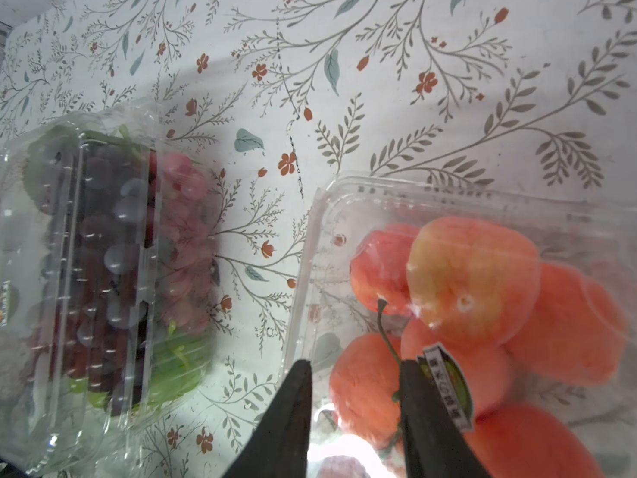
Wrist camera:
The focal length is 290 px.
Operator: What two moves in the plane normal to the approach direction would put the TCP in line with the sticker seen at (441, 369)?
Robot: 2.7 centimeters to the right and 0.3 centimeters up
